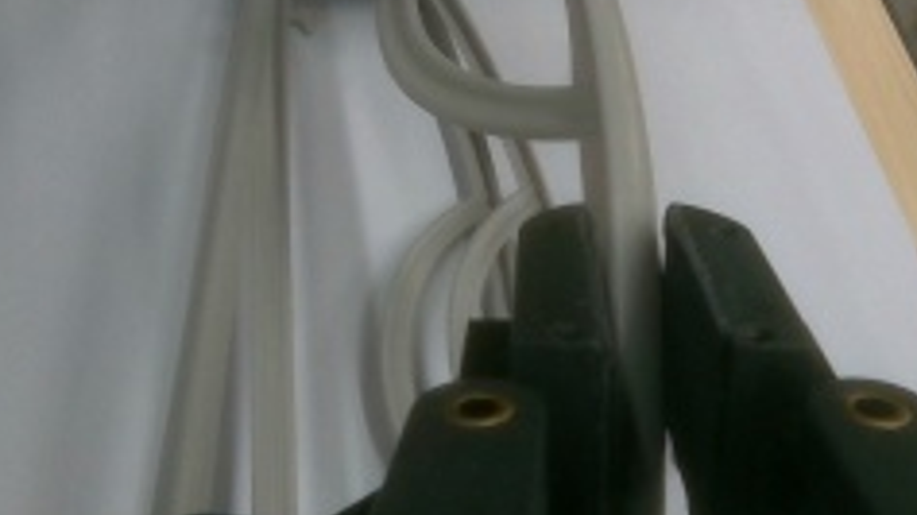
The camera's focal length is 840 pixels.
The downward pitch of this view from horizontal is 58 deg.
